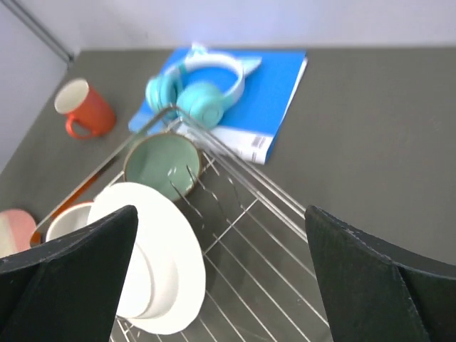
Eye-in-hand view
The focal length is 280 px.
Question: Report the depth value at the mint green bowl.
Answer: 41.9 centimeters

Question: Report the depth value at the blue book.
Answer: 50.8 centimeters

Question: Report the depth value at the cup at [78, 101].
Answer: 59.1 centimeters

